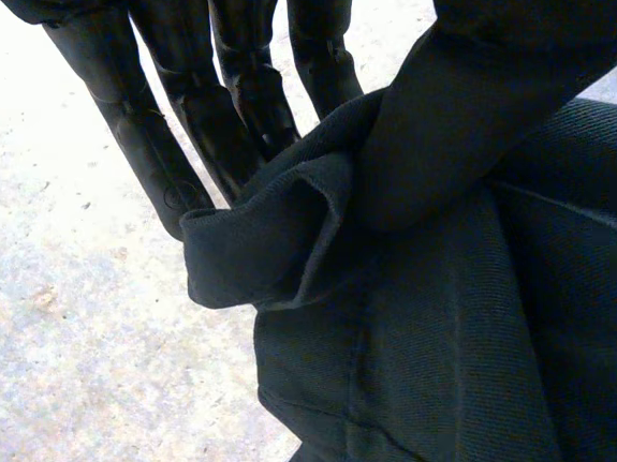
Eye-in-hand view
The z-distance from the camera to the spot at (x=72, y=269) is 58.5 centimeters.
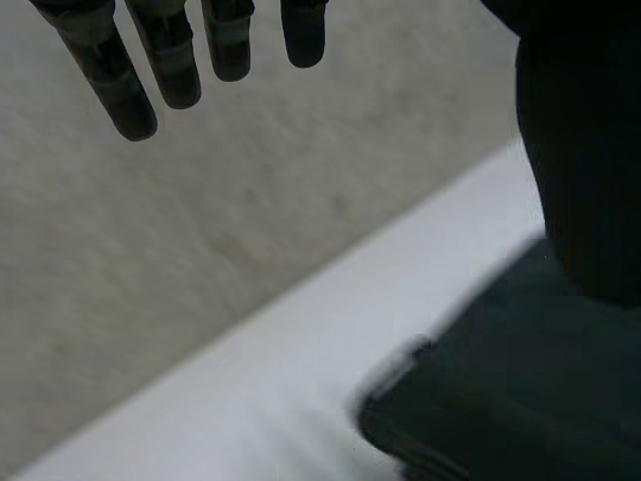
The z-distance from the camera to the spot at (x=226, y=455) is 35.8 centimeters.
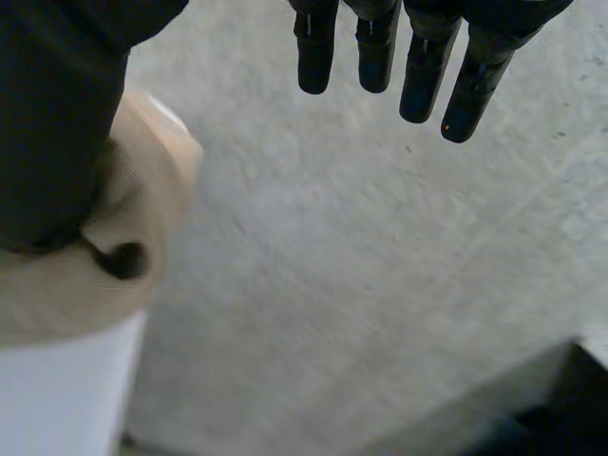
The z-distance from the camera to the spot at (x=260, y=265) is 63.0 centimeters.
